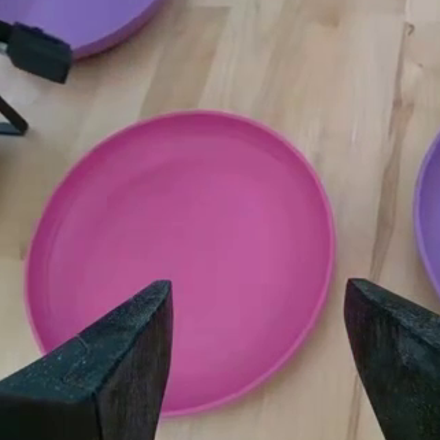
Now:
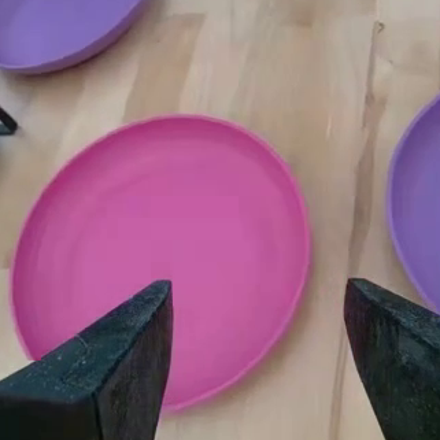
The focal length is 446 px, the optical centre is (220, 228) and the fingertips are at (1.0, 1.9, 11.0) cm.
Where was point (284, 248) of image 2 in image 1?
[306, 252]
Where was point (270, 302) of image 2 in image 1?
[292, 305]
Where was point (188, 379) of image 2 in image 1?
[207, 380]
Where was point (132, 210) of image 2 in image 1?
[149, 206]
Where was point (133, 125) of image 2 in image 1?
[154, 120]
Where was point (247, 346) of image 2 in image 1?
[268, 349]
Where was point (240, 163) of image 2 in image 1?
[262, 163]
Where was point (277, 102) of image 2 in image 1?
[301, 102]
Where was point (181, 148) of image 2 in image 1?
[202, 145]
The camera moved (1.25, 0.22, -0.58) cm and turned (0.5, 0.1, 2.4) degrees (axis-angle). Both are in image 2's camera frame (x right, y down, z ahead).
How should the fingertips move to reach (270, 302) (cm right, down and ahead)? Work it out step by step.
Same point in image 1: (292, 305)
Lens distortion: small
Corrected for the turn = (292, 305) rotated by (-0.5, -0.1, -2.4) degrees = (295, 306)
Shift in x = 295 - 270 = 25 px
Pixels from centre = 295 - 220 = 75 px
Depth = (focal length × move right - pixels from centre × move ahead) / shift = (446 × 1.25 - 75 × (-0.58)) / 25 = (557.5 - (-43.5)) / 25 = 601 / 25 = 24.0 cm
Right of the camera = (x - centre x) × depth / focal length = (270 - 220) × 24.0 / 446 = 2.7 cm
Down from the camera = (y - centre y) × depth / focal length = (302 - 228) × 24.0 / 446 = 4.0 cm
From the fingertips = (right, down, depth) - fingertips = (2.7, 4.0, 24.0) - (1.0, 1.9, 11.0) = (1.7, 2.1, 13.0) cm
If I closed now, would that point be between the fingertips? no
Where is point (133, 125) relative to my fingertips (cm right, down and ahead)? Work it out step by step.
Same point in image 1: (154, 120)
Lens distortion: small
Corrected for the turn = (154, 120) rotated by (-0.5, -0.1, -2.4) degrees = (149, 127)
Shift in x = 149 - 133 = 16 px
Pixels from centre = 149 - 220 = -71 px
Depth = (focal length × move right - pixels from centre × move ahead) / shift = (446 × 1.25 - (-71) × (-0.58)) / 16 = (557.5 - 41.18) / 16 = 516.32 / 16 = 32.3 cm
Right of the camera = (x - centre x) × depth / focal length = (133 - 220) × 32.3 / 446 = -6.3 cm
Down from the camera = (y - centre y) × depth / focal length = (125 - 228) × 32.3 / 446 = -7.5 cm
From the fingertips = (right, down, depth) - fingertips = (-6.3, -7.5, 32.3) - (1.0, 1.9, 11.0) = (-7.3, -9.4, 21.3) cm
If I closed now, would that point be between the fingertips? no
